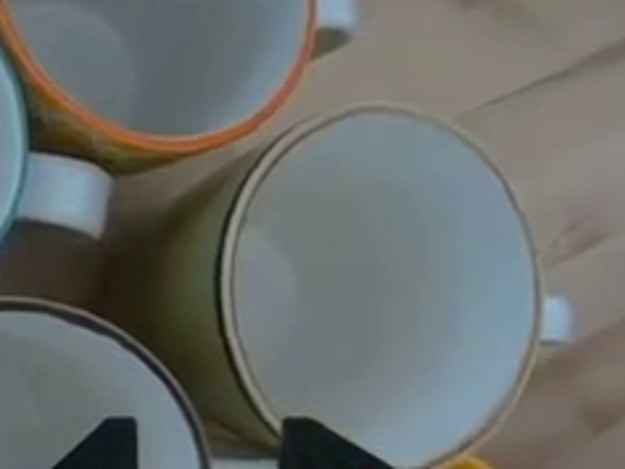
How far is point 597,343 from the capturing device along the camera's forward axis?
48.9 centimetres

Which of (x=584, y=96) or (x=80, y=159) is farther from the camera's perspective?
(x=584, y=96)

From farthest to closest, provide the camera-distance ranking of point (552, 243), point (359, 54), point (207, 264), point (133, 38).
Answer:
point (552, 243)
point (359, 54)
point (133, 38)
point (207, 264)

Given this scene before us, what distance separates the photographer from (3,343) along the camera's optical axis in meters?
0.180

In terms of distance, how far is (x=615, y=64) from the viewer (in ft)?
1.688

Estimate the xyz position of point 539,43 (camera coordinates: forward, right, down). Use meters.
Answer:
(0.486, 0.114, -0.098)

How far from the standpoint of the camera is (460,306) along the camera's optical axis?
0.778ft

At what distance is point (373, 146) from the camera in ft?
0.740

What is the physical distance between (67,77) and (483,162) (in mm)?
149

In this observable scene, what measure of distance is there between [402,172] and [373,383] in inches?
2.16

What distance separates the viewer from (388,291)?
0.762 ft

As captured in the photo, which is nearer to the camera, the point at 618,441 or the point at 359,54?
the point at 359,54

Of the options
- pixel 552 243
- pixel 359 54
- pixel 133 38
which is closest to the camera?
pixel 133 38

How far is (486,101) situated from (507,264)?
0.772 ft

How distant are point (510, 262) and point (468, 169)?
2.8cm

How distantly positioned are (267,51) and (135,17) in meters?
0.073

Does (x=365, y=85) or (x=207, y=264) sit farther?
(x=365, y=85)

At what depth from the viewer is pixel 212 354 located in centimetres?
20.3

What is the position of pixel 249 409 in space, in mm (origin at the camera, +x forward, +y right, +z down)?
(201, -15, 42)

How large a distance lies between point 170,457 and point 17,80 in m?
0.093

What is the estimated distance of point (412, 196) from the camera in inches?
9.19

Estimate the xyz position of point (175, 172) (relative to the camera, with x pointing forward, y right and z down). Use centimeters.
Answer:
(32.0, -5.2, -2.3)

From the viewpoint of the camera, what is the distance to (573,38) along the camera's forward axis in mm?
500
